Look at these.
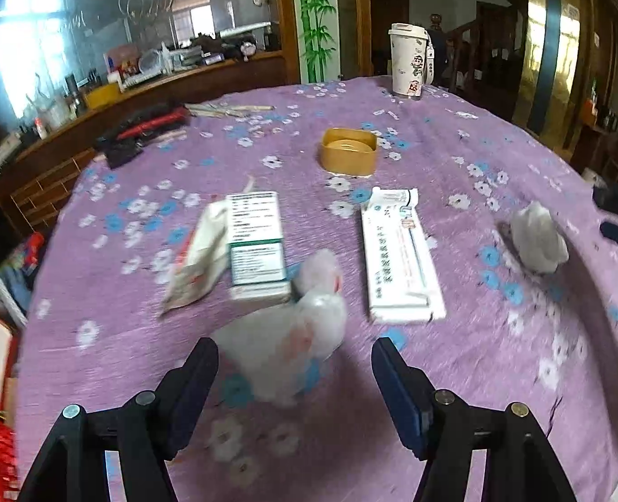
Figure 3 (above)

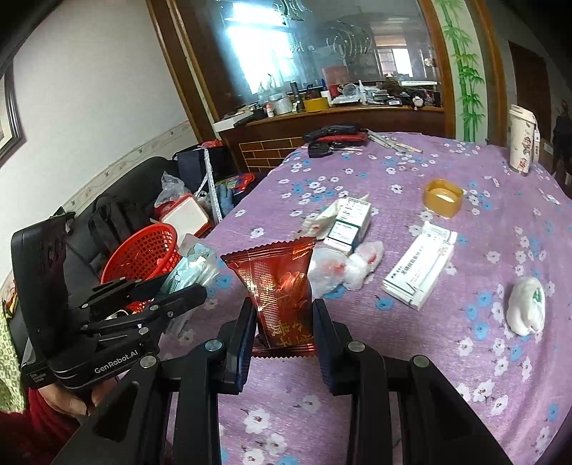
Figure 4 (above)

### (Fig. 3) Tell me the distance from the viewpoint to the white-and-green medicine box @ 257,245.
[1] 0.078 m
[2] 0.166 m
2

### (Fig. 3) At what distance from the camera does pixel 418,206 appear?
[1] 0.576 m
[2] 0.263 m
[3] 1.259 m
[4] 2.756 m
2

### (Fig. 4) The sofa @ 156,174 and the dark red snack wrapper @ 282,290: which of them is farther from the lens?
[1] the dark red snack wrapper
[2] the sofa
2

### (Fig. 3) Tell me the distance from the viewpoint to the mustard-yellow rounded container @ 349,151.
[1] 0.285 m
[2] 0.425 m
1

